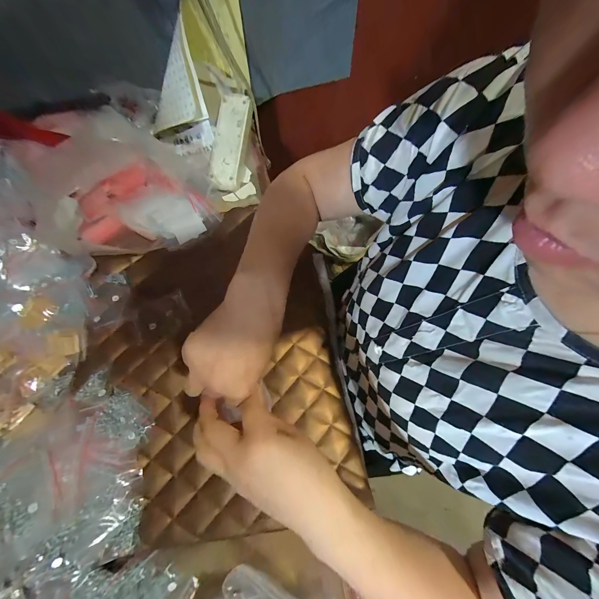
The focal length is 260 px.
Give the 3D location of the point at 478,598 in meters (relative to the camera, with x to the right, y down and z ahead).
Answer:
(0.149, 0.248, 0.212)

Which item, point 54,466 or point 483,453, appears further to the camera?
point 54,466

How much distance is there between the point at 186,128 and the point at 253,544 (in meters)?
0.723

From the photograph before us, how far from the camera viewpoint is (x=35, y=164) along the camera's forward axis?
1.504 feet

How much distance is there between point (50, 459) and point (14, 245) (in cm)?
36.7

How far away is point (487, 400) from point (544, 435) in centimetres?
3.7

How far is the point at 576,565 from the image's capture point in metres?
0.159

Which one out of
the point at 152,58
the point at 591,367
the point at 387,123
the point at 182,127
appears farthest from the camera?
the point at 152,58

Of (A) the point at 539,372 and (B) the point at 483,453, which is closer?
(A) the point at 539,372

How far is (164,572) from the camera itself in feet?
1.082

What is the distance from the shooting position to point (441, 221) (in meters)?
0.235

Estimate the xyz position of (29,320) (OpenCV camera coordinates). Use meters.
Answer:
(-0.446, 0.034, 0.421)

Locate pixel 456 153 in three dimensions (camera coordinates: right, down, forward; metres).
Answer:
(0.128, -0.119, 0.208)

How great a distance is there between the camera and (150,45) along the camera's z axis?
52.7cm

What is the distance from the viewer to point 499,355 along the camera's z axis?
19.9 centimetres

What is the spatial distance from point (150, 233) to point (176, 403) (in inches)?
12.12

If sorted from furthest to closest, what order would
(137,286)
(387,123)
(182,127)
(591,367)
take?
(182,127) → (137,286) → (387,123) → (591,367)

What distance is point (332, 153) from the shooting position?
0.316 meters

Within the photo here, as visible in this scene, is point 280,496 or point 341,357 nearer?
point 280,496

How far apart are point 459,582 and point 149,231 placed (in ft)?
2.021

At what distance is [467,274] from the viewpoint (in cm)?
21.8

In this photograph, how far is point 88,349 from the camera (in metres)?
0.419

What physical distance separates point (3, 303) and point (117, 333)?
0.203 m
